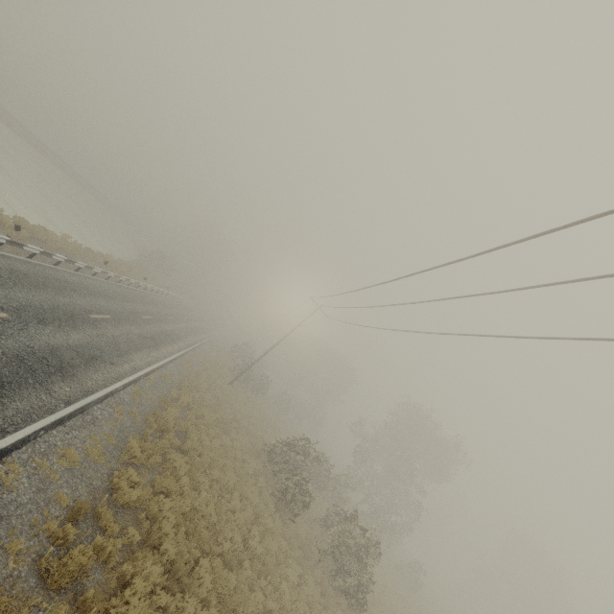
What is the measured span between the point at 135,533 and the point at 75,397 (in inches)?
182

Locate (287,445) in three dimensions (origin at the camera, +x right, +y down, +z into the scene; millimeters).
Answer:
(-1309, 9229, 20438)

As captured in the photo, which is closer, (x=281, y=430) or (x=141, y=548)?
(x=141, y=548)

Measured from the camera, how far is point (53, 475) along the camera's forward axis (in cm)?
721

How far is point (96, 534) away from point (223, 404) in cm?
1530

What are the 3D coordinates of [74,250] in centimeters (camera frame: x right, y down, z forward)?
(-1485, -358, 1959)

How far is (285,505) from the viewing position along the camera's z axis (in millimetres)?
17375

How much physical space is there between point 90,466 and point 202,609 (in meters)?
4.62

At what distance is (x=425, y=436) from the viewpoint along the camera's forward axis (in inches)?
1267

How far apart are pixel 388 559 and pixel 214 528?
2573 centimetres

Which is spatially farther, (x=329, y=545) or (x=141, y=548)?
(x=329, y=545)

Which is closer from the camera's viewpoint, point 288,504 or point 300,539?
point 300,539

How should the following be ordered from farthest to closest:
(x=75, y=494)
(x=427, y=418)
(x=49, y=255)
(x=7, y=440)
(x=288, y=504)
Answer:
(x=427, y=418), (x=288, y=504), (x=49, y=255), (x=75, y=494), (x=7, y=440)

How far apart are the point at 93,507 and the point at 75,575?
7.09 ft

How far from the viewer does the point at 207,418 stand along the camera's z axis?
17469 millimetres

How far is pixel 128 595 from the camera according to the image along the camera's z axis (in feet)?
20.1

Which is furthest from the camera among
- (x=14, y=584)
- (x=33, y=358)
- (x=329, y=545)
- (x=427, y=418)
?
(x=427, y=418)
